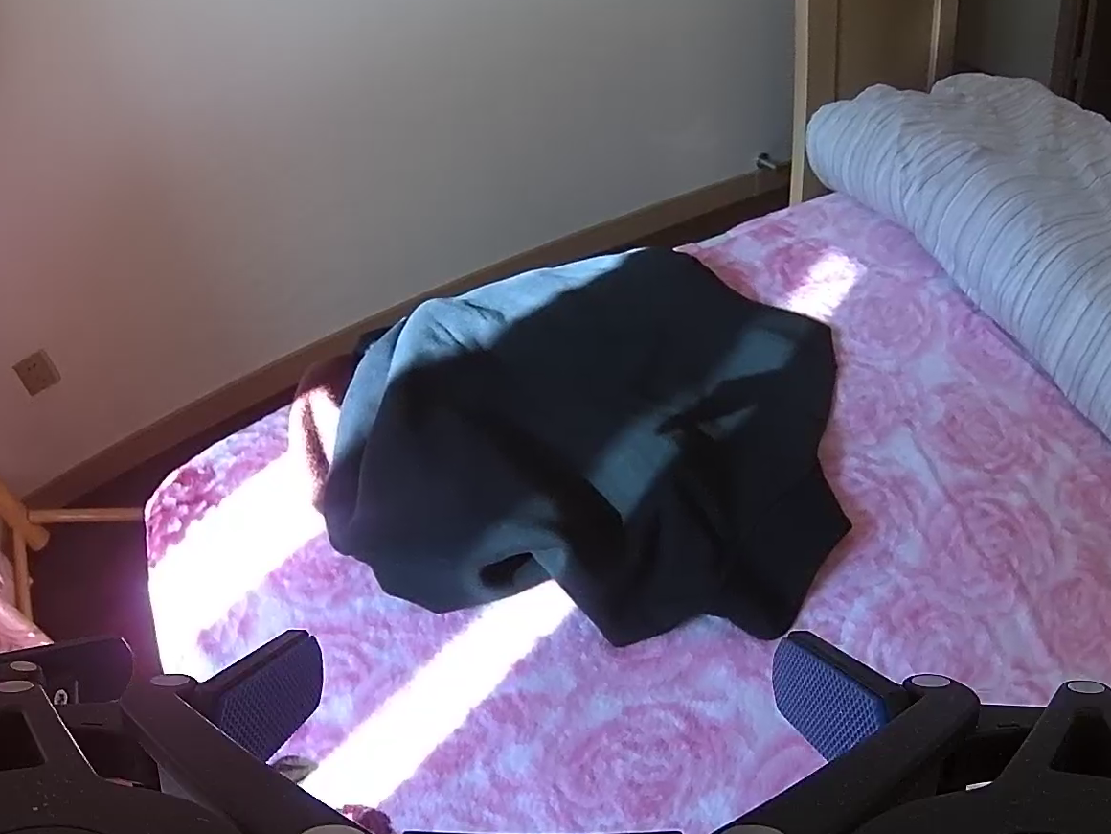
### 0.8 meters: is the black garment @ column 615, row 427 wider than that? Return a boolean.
False

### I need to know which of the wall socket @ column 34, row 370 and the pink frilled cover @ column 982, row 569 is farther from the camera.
wall socket

